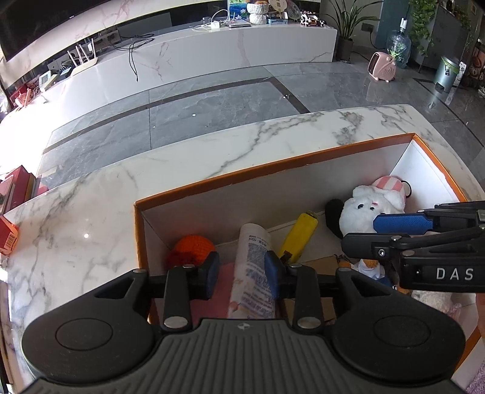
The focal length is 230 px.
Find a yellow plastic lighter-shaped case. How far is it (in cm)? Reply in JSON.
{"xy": [300, 235], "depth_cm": 19.7}
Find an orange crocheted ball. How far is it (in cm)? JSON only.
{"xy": [191, 248], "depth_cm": 18.1}
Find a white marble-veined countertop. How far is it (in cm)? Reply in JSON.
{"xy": [91, 224], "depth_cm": 26.2}
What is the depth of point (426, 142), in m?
0.349
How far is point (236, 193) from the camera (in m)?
0.173
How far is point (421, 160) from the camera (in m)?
0.186
